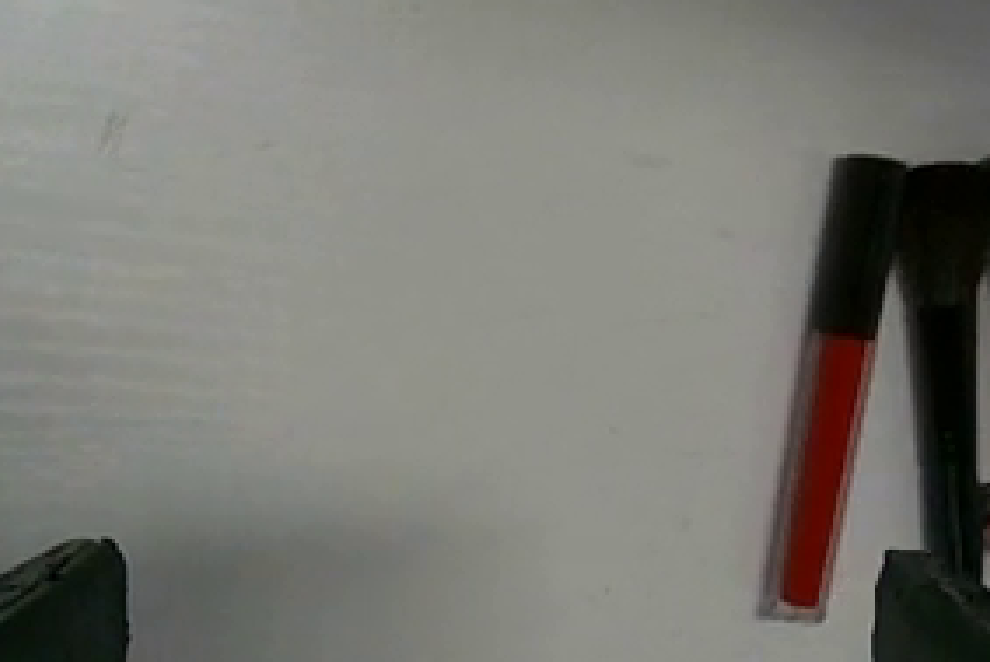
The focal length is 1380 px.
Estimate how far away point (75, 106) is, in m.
0.217
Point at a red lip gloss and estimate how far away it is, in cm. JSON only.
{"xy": [865, 183], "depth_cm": 29.0}
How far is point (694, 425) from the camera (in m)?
0.294
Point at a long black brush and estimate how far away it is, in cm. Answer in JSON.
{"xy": [953, 201], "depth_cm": 30.6}
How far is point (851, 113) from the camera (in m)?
0.294
